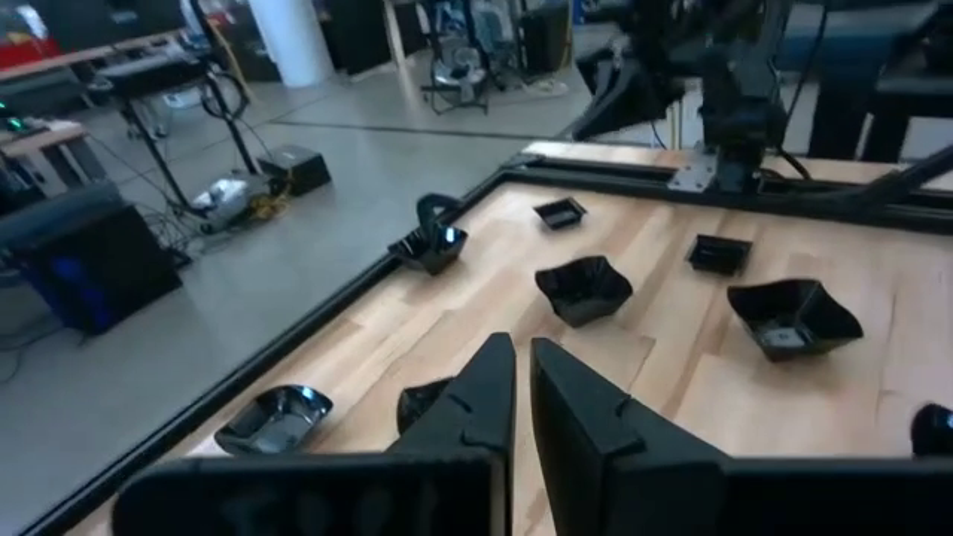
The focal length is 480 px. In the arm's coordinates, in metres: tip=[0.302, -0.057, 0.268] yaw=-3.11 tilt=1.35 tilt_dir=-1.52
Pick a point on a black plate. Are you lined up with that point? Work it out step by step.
Black plate: at (270, 429)
Where the gripper would land, going straight down: below the picture
Offset right in the picture ≈ -0.231 m
Offset up in the picture ≈ 0.214 m
Picture right, in the arm's axes = (cos(yaw), sin(yaw)) = (cos(-3.11), sin(-3.11)) = (-1.000, -0.032)
Picture up, in the arm's axes = (-sin(yaw), cos(yaw)) = (0.032, -1.000)
Move = offset right · picture right + offset up · picture up = -0.231 · (-1.000, -0.032) + 0.214 · (0.032, -1.000) = (0.238, -0.207) m
Goal = tip + move = (0.302, -0.057) + (0.238, -0.207) = (0.540, -0.264) m
Distance to move = √(0.238² + (-0.207)²) = 0.315 m
Lined up (within 0.02 m)? 0.315 ≥ 0.02, so no
